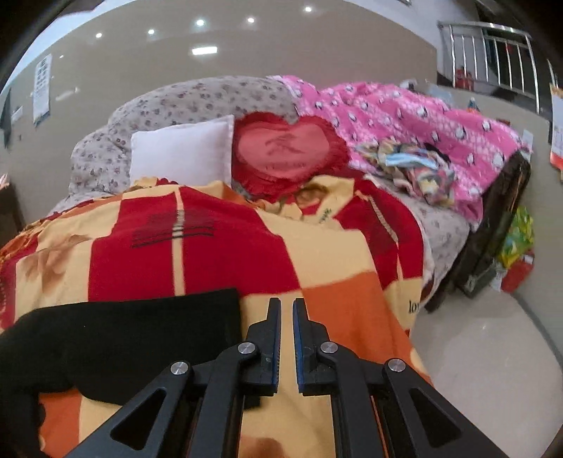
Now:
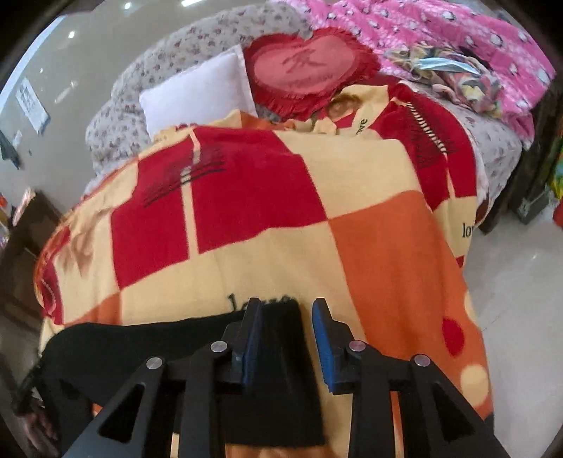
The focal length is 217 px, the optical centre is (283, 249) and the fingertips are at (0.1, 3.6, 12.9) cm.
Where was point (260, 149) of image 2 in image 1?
[246, 223]
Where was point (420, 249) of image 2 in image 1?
[374, 317]
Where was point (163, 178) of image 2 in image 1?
[147, 226]
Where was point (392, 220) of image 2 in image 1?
[352, 293]
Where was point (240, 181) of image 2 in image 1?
[229, 249]
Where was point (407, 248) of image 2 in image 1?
[364, 315]
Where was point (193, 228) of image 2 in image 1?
[181, 282]
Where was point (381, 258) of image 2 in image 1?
[343, 322]
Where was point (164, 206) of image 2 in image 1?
[151, 254]
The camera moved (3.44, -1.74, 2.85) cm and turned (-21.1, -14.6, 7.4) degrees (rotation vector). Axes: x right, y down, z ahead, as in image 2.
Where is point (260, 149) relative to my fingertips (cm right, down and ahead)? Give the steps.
Match in image 1: (246, 223)
Lens distortion: small
Corrected for the turn = (246, 223) rotated by (21.1, 14.6, -7.4) degrees = (292, 137)
Disparity in x = 292 - 260 = 32 px
Pixels from centre = 292 - 283 = 9 px
Depth = (focal length * move right - pixels from centre * move ahead) / disparity = (217 * 3.44 - 9 * 2.85) / 32 = (746.48 - 25.65) / 32 = 720.83 / 32 = 22.5 cm
Right of the camera ~ -2.5 cm
Down from the camera ~ -11.3 cm
Offset = (right, down, depth) - fingertips = (-2.5, -11.3, 22.5) - (0.1, 3.6, 12.9) = (-2.6, -14.9, 9.6) cm
Between the fingers? no
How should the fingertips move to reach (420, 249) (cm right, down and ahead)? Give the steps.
Match in image 1: (374, 317)
Lens distortion: too large to triangulate
Depth by eye ~ 13.6 cm
Right of the camera ~ 10.0 cm
Down from the camera ~ 0.0 cm
Offset = (right, down, depth) - fingertips = (10.0, 0.0, 13.6) - (0.1, 3.6, 12.9) = (9.9, -3.6, 0.7) cm
Between the fingers? no
